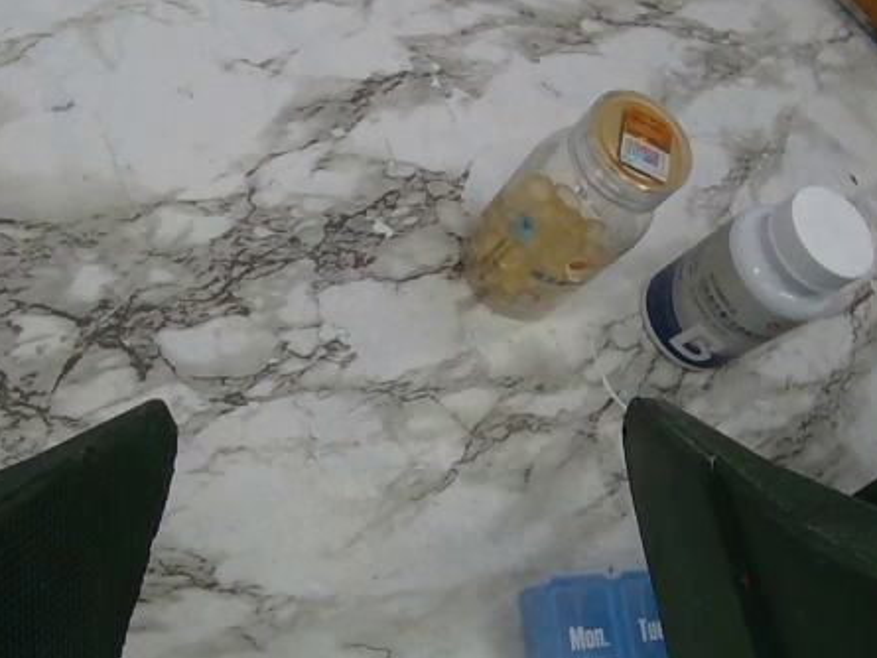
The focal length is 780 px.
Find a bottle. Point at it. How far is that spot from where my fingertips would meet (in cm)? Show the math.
Where the fingertips would meet: at (399, 417), depth ≈ 14.9 cm
Bottle: at (769, 270), depth ≈ 28.6 cm
Forward = object depth − fingertip depth = 28.6 − 14.9 = 13.7 cm
Right of the fingertips ≈ 13.1 cm
Down from the fingertips ≈ -3.7 cm
Straight-line distance = √(forward² + right² + down²) = √(13.7² + 13.1² + (-3.7)²) = 19.3 cm
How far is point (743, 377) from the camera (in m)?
0.35
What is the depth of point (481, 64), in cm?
37.1
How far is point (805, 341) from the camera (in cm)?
37.8
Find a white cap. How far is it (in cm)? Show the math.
Pixel: (820, 237)
Edge pixels: (794, 194), (848, 283)
Size in the image = √((848 − 794)² + (283 − 194)²) = 104 px
Real size ≈ 3.7 cm
Distance = focal length × real size / size in the image = 780 × 3.7 / 104 = 27.8 cm
